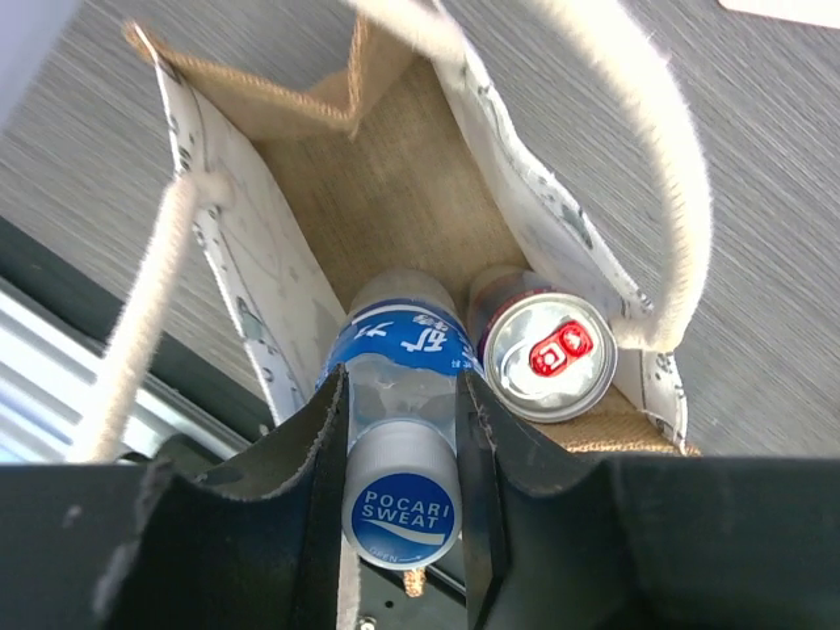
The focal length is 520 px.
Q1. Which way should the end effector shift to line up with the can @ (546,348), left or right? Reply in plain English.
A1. Right, no doubt.

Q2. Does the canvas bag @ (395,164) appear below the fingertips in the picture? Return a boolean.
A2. False.

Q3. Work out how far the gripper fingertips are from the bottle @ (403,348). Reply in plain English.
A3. Approximately 1.6 centimeters.

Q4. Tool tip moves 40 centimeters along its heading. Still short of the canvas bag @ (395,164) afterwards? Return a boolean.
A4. false

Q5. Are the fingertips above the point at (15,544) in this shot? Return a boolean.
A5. True.

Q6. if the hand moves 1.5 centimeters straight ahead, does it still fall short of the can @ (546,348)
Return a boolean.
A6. true

